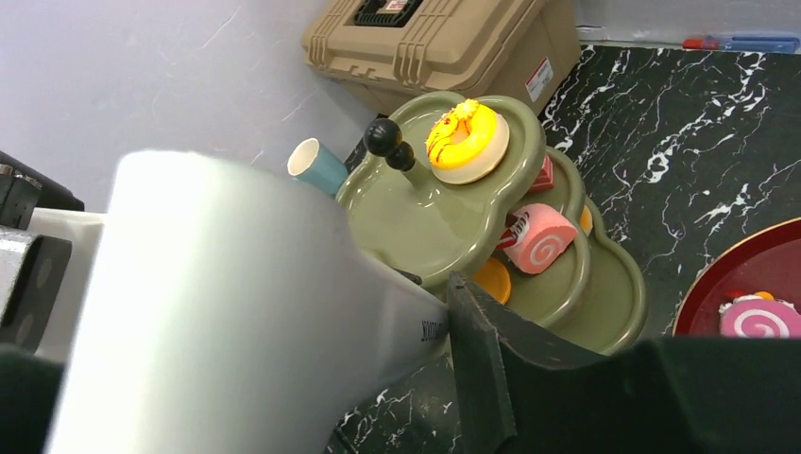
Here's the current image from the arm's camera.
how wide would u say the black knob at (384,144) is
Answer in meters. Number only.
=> 0.022
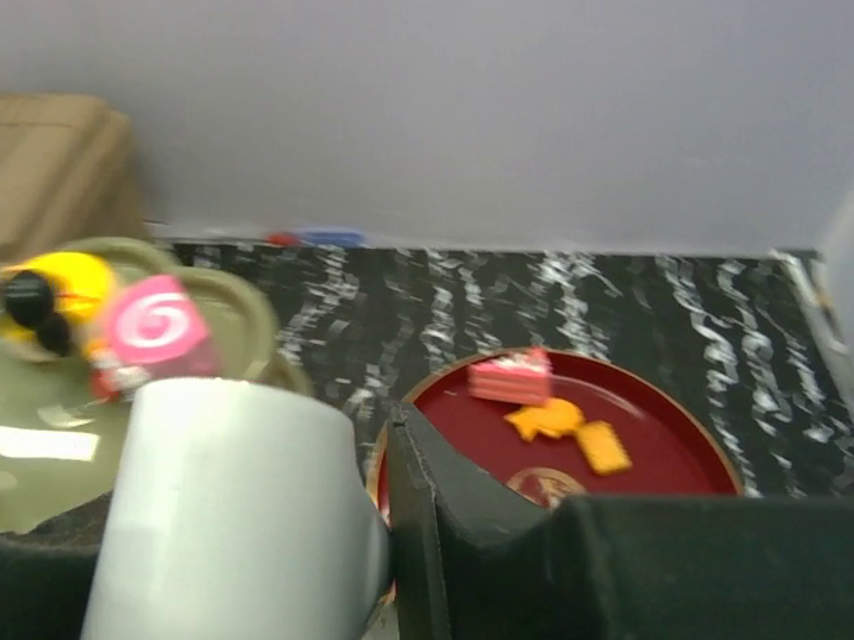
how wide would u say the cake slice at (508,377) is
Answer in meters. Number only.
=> 0.045
